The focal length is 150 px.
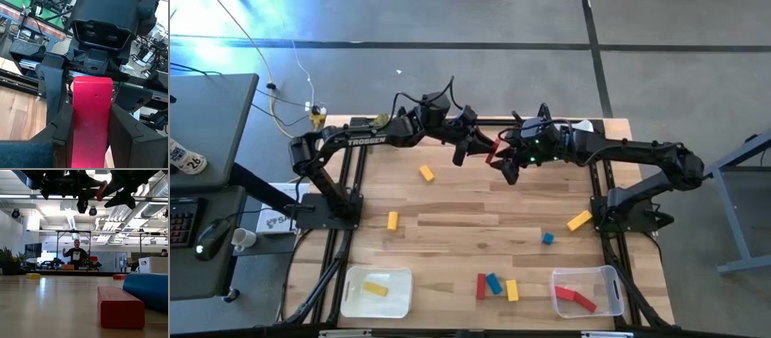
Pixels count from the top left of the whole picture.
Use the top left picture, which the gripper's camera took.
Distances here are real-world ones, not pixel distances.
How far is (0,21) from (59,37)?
1.101m

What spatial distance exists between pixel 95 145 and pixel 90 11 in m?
0.103

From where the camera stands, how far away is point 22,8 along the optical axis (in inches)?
55.30

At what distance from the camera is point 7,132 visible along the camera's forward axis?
0.379m

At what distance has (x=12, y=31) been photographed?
2.267 metres

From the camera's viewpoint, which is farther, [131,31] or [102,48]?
[102,48]

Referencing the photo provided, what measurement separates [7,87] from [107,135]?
0.496 m

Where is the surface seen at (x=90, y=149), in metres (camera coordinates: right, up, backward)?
(0.005, -0.045, -0.105)

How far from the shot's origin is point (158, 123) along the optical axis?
0.812m

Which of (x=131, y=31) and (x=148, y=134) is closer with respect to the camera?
(x=148, y=134)

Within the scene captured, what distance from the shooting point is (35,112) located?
0.482 meters

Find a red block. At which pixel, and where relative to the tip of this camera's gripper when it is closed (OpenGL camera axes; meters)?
(90, 116), offset (0.000, -0.001, 0.012)

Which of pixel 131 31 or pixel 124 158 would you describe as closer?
pixel 124 158

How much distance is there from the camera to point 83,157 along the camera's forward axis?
10.7 cm

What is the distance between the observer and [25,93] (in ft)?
1.744

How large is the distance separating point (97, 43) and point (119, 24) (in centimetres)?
3.3

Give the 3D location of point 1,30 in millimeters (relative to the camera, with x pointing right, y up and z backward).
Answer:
(-1226, 796, -2181)

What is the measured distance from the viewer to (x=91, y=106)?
0.313 feet
